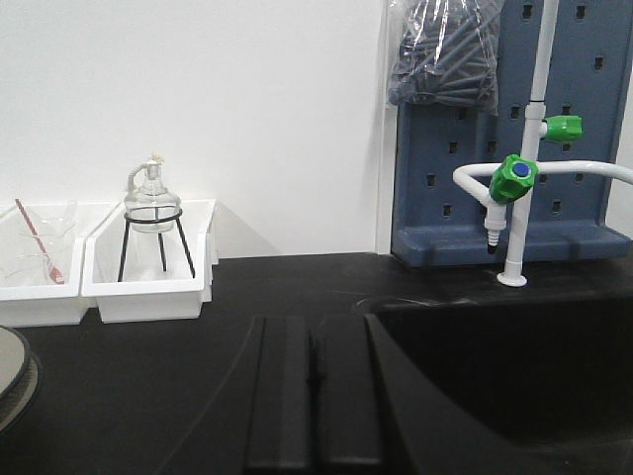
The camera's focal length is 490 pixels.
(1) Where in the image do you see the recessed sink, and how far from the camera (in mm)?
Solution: (514,367), 751 mm
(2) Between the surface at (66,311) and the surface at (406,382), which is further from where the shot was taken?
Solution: surface at (66,311)
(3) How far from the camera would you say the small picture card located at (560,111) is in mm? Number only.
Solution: small picture card not found
